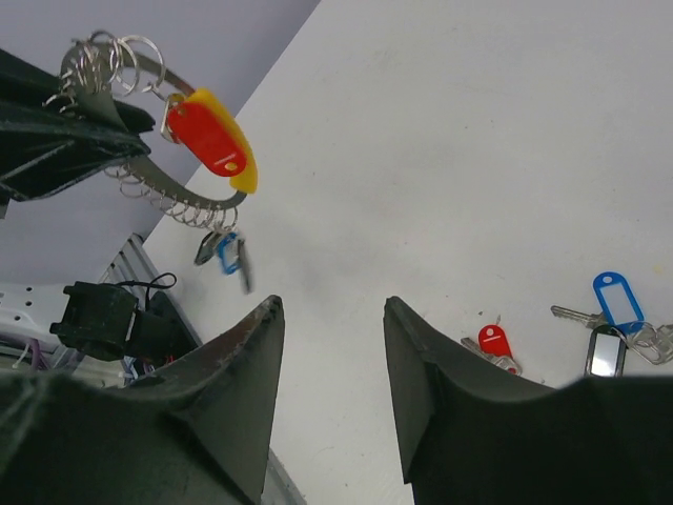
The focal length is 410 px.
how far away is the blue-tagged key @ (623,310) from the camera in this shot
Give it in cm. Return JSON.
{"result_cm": 29.2}
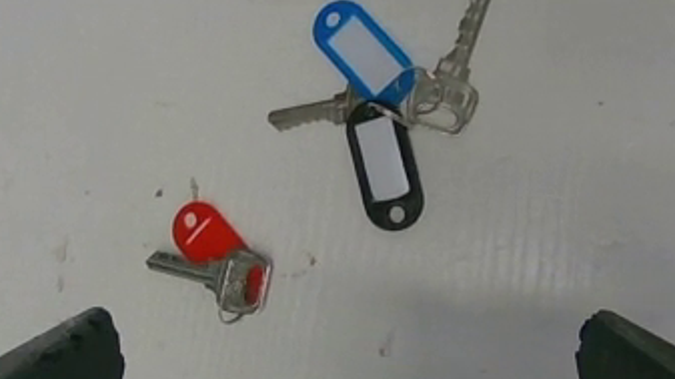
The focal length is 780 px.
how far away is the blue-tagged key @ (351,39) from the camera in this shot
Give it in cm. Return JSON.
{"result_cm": 29.2}
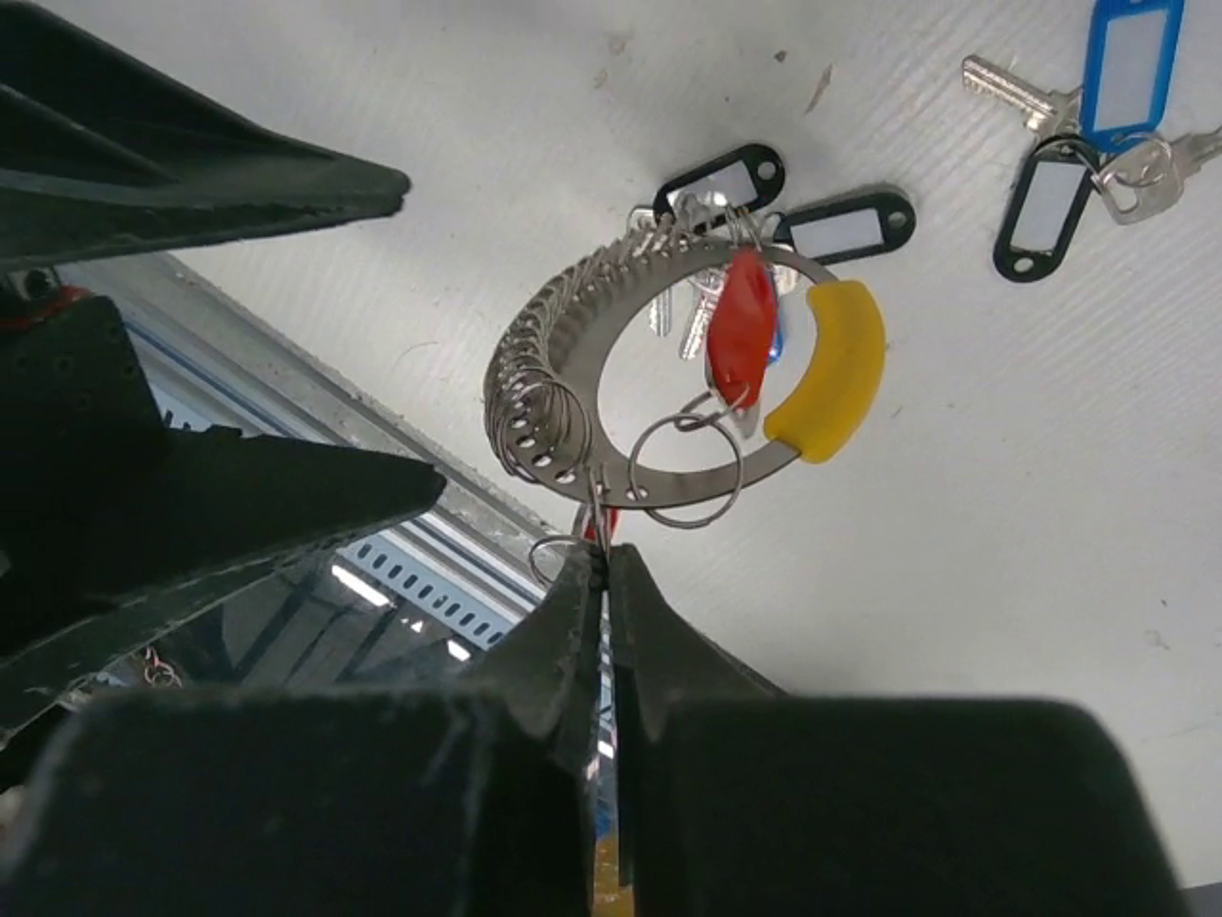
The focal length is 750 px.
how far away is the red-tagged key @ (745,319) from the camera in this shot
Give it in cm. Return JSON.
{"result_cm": 16.5}
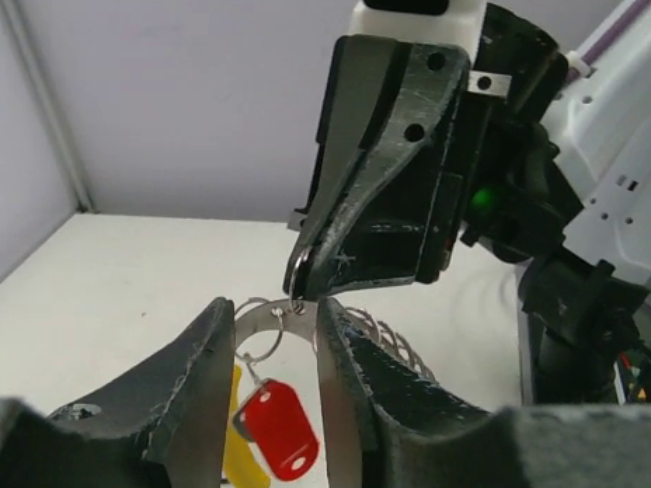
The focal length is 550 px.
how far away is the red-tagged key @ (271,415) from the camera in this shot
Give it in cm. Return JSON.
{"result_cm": 20.1}
